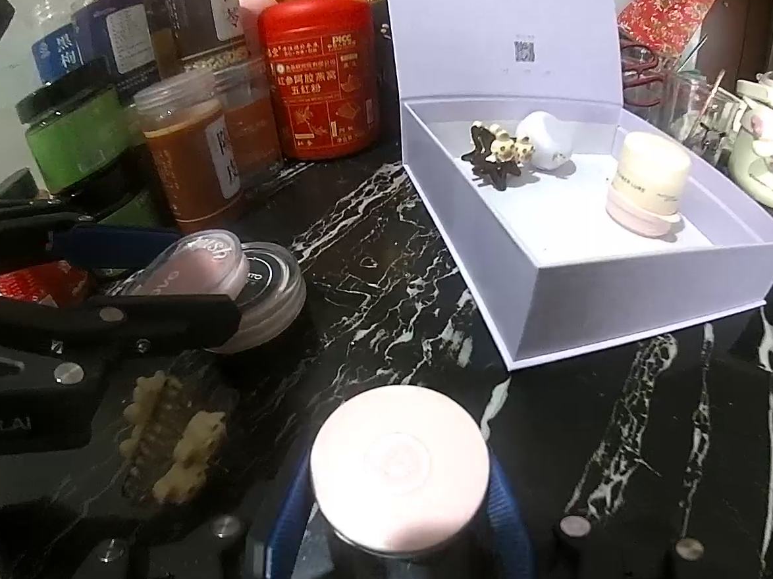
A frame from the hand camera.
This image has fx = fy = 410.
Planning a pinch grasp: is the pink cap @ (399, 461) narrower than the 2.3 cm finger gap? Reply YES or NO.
NO

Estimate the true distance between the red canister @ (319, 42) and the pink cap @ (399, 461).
Somewhere around 31.3 cm.

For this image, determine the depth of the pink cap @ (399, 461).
It's roughly 10.6 cm from the lens.

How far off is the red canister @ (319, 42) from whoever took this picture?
Somewhere near 25.2 cm.

